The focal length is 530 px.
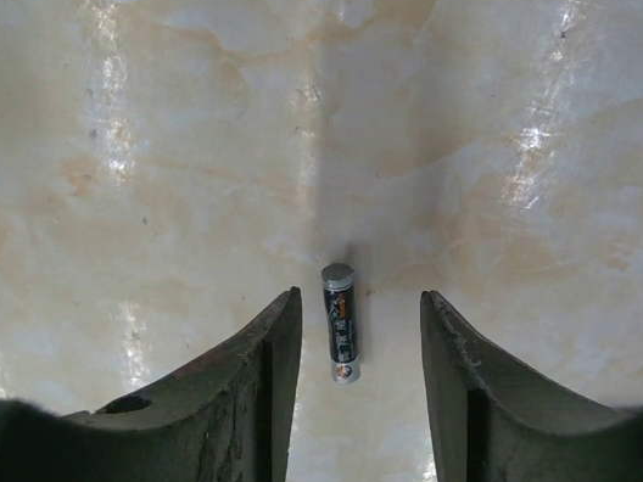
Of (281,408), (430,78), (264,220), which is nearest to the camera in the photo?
(281,408)

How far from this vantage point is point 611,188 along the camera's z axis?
14.2cm

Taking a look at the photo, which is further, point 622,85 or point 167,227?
point 167,227

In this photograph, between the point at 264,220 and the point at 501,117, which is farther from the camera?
the point at 264,220

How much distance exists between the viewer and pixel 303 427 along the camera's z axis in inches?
8.13

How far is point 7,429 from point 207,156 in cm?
12.9

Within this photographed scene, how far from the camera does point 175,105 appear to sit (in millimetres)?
153

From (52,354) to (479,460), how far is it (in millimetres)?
186

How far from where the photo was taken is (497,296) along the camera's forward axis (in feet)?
0.541

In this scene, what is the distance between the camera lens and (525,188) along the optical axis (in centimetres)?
14.6

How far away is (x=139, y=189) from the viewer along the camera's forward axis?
0.168m

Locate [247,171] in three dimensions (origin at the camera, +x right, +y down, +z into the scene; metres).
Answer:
(-0.021, -0.021, 0.159)

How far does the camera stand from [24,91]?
0.159 metres

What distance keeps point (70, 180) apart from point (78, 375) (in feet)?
0.272

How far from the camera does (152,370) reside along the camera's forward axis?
0.205 m

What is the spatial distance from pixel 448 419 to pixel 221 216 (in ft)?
0.330

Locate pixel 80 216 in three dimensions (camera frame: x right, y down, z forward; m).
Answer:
(-0.077, -0.008, 0.176)

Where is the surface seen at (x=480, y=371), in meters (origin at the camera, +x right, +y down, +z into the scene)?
(0.027, 0.022, 0.088)

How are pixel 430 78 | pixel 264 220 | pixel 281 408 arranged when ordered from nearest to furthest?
1. pixel 281 408
2. pixel 430 78
3. pixel 264 220

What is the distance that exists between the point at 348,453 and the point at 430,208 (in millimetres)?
111

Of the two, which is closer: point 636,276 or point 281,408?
point 281,408

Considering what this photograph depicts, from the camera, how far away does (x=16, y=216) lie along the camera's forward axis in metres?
0.181

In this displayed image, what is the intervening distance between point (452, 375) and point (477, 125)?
77mm
